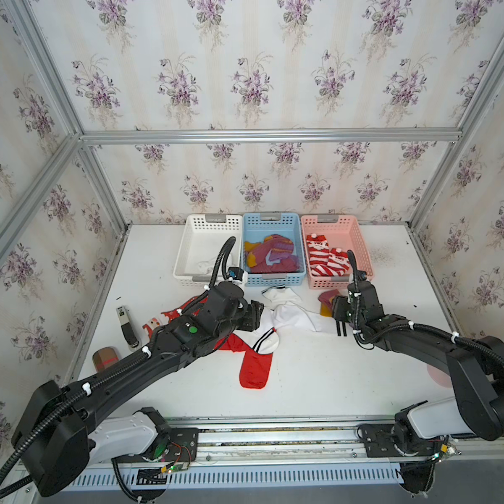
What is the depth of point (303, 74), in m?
0.868
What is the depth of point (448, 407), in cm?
53.7
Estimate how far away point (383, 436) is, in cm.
74.5
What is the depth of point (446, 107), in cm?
93.0
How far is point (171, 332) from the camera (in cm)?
55.2
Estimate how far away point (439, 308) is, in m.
0.997
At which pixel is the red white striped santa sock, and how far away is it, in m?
(318, 244), 1.130 m
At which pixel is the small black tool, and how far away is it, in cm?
(122, 315), 92.2 cm
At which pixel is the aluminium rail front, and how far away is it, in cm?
(227, 444), 74.9 cm
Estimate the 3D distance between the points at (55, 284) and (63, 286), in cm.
3.9
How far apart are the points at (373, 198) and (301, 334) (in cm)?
61.5
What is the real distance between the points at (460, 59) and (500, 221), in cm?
45.7
